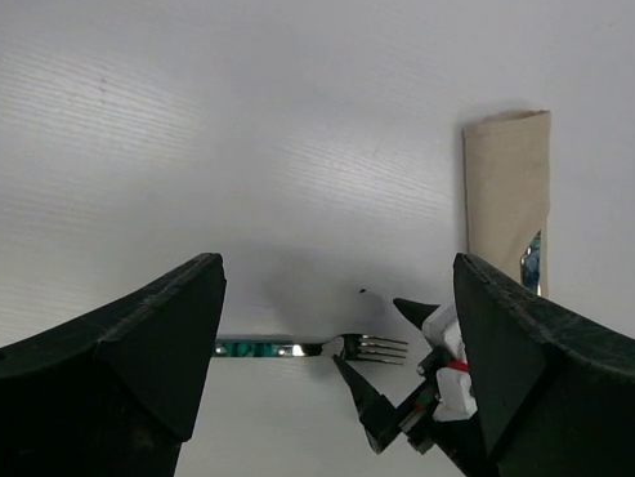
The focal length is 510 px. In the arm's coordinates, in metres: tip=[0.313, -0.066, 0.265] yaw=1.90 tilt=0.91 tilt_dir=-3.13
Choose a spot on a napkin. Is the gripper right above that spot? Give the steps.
Napkin: at (506, 187)
Spot straight below the gripper: (224, 215)
Offset right in the picture ≈ 0.245 m
Offset up in the picture ≈ 0.020 m
Picture right, in the arm's axes = (cos(yaw), sin(yaw)) = (cos(1.90), sin(1.90)) = (-0.323, 0.946)
Picture up, in the arm's axes = (-sin(yaw), cos(yaw)) = (-0.946, -0.323)
Move = offset right * picture right + offset up * picture up = 0.245 * (-0.323, 0.946) + 0.020 * (-0.946, -0.323) = (-0.098, 0.225) m
Target = tip + move = (0.313, -0.066) + (-0.098, 0.225) = (0.215, 0.159) m
Distance to move = sqrt((-0.098)^2 + 0.225^2) = 0.245 m
Lined up (within 0.02 m)? 0.245 >= 0.02, so no
